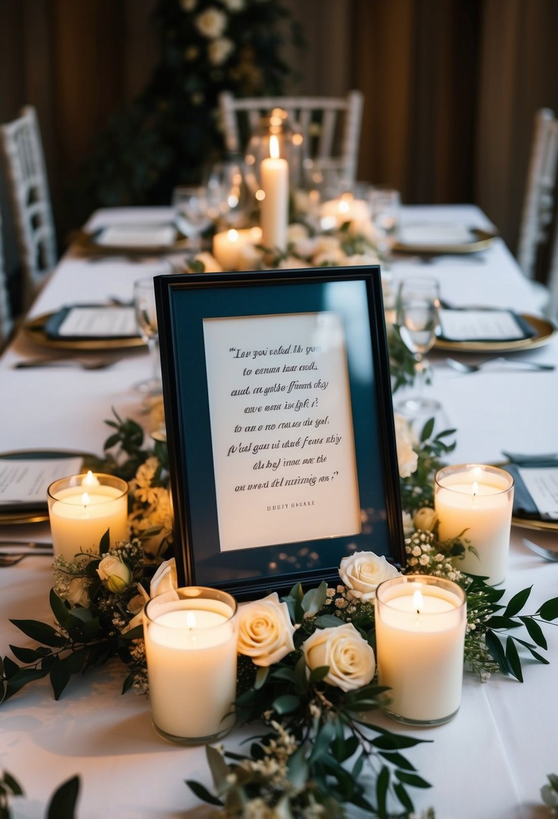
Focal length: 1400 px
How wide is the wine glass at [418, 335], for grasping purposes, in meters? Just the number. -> 0.063
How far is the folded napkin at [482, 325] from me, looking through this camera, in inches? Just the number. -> 116.5
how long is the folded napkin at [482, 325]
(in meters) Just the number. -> 0.194
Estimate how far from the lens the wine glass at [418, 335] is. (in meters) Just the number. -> 2.571
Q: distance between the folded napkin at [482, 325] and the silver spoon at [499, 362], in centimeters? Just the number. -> 17.6
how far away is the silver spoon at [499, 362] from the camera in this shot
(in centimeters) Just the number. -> 280.5
